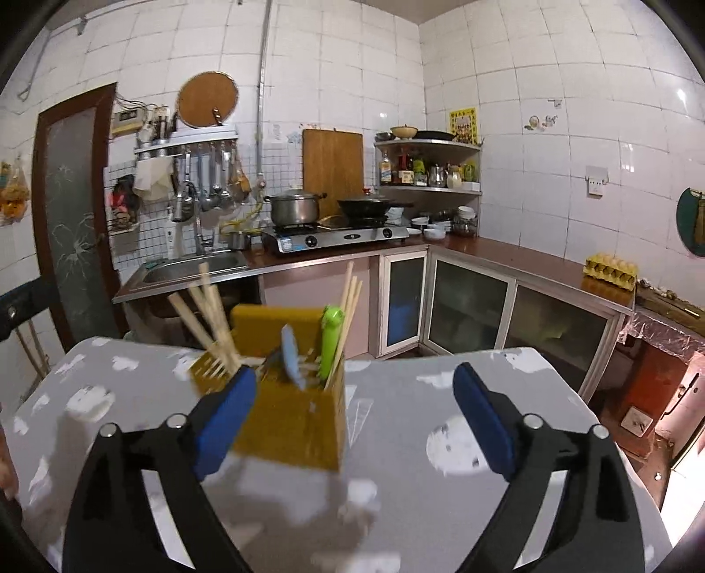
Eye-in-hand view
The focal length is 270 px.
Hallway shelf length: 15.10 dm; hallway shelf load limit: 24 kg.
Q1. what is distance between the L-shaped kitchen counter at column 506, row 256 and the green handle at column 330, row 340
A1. Just about 1.268 m.

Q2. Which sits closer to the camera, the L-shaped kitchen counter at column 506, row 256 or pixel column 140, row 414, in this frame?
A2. Pixel column 140, row 414 is closer to the camera.

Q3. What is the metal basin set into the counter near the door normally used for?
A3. It is a sink, normally used for washing dishes and food.

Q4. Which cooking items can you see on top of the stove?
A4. A lidded metal pot and a dark pan.

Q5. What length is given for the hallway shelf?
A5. The hallway shelf is 15.10 dm long.

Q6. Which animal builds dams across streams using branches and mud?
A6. Beavers build dams across streams using branches and mud.

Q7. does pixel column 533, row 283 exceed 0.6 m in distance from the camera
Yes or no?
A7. yes

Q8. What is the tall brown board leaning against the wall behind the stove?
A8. A wooden cutting board.

